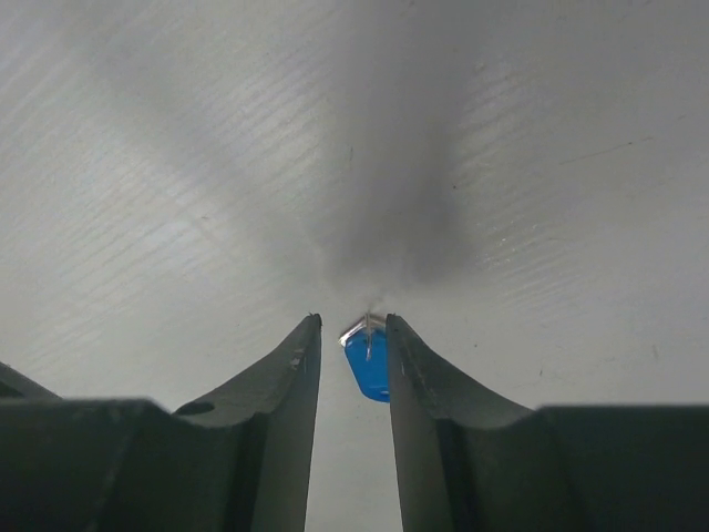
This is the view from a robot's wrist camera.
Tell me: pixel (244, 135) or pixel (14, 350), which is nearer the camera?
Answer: Pixel (244, 135)
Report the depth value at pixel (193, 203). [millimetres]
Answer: Around 145 mm
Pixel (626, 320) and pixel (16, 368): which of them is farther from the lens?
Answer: Pixel (16, 368)
